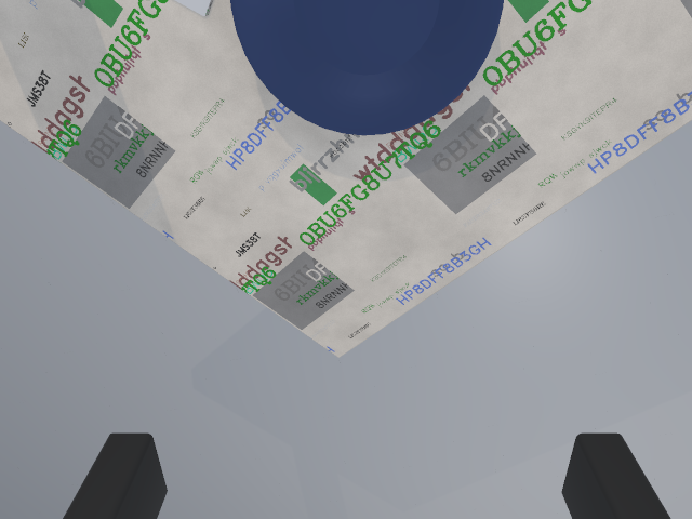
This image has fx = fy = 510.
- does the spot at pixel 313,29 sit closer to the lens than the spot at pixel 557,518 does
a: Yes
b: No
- a
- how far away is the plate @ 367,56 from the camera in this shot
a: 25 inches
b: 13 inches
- b
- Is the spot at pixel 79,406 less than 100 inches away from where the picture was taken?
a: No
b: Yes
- b
